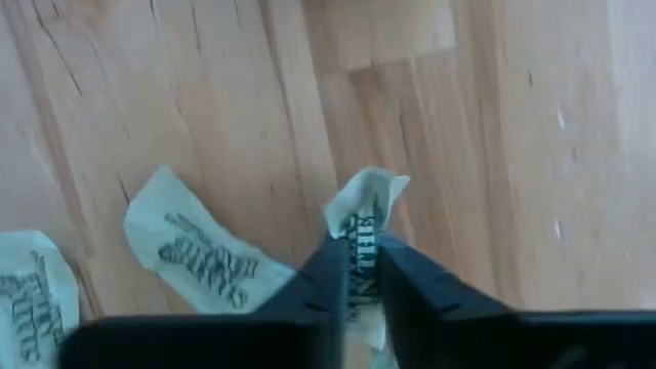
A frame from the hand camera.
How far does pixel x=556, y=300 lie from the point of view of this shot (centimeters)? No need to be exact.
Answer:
About 11cm.
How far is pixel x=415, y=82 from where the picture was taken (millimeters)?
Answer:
About 103mm.
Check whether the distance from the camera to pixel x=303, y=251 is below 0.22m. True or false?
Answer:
True.
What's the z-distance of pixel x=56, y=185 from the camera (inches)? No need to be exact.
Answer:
About 4in.
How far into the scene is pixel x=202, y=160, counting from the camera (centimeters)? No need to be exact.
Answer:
About 11cm.
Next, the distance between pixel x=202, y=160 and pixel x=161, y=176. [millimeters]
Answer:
About 14mm.
